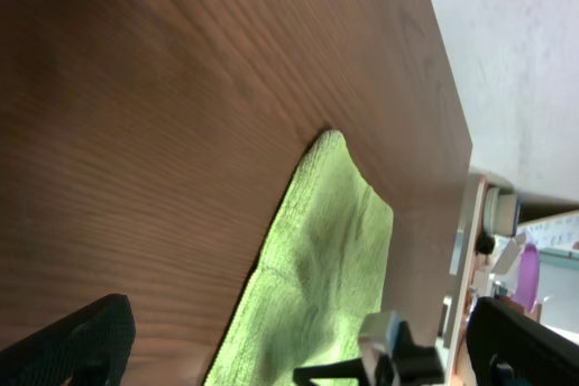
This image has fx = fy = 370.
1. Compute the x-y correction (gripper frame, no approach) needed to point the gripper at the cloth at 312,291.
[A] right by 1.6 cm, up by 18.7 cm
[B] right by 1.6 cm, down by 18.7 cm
[B] right by 1.6 cm, down by 18.7 cm
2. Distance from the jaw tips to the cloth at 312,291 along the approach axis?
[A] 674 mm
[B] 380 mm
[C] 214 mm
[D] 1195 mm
[C] 214 mm
